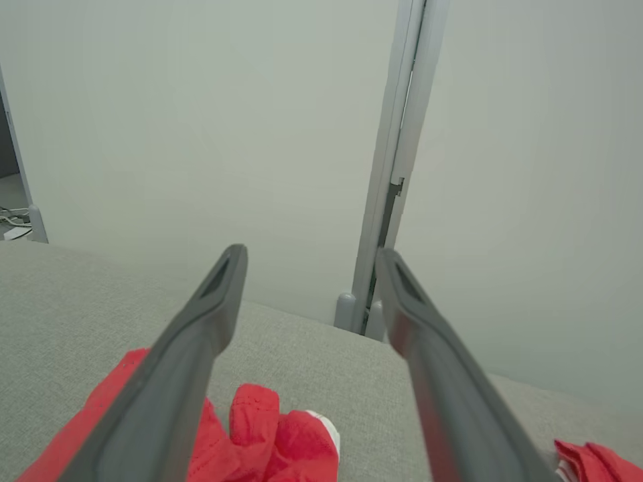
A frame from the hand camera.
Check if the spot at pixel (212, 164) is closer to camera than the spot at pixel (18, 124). Yes.
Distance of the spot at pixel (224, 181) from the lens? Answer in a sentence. It's roughly 0.674 m from the lens.
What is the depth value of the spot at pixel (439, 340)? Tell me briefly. About 0.075 m from the camera.
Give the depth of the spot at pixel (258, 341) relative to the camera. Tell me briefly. Roughly 0.368 m.
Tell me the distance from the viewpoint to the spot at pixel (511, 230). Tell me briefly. 0.529 m.
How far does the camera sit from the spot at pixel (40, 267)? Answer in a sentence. That's 0.455 m.
